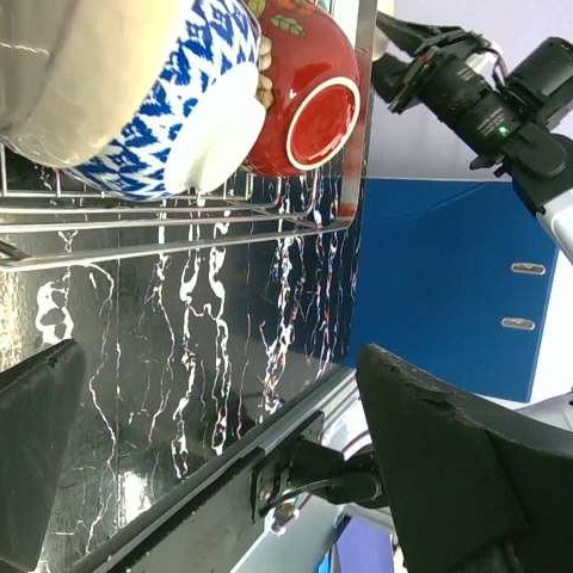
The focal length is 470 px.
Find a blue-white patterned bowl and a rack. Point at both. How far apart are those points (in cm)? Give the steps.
Blue-white patterned bowl: pixel (193, 130), depth ≈ 19.4 cm
Rack: pixel (188, 221), depth ≈ 35.6 cm
Difference in the image plane ≈ 2.2 cm
Depth difference = 35.6 - 19.4 = 16.2 cm
Straight-line distance = √(difference in the image plane² + depth difference²) = √(2.2² + 16.2²) = 16.3 cm
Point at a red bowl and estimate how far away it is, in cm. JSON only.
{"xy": [307, 92], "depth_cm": 26.4}
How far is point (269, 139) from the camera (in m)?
0.275
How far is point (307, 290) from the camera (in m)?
0.589
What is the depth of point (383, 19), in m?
0.513
